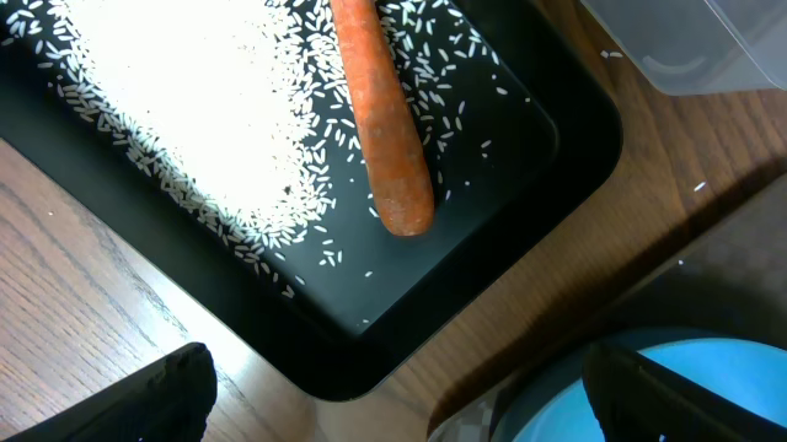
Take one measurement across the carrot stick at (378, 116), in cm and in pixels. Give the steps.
True size ≈ 2.4 cm
Endpoints: (356, 122), (407, 109)
Size in pixels = √((407 − 356)² + (122 − 109)²) = 53 px
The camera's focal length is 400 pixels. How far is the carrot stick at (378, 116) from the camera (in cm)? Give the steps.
Distance = focal length × true size ÷ size in pixels = 400 × 2.4 ÷ 53 = 18.1 cm
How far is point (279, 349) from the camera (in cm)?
18.9
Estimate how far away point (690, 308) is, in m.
0.23
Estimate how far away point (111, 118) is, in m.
0.19
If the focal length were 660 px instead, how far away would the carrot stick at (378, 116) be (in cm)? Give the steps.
Distance = focal length × true size ÷ size in pixels = 660 × 2.4 ÷ 53 = 29.9 cm
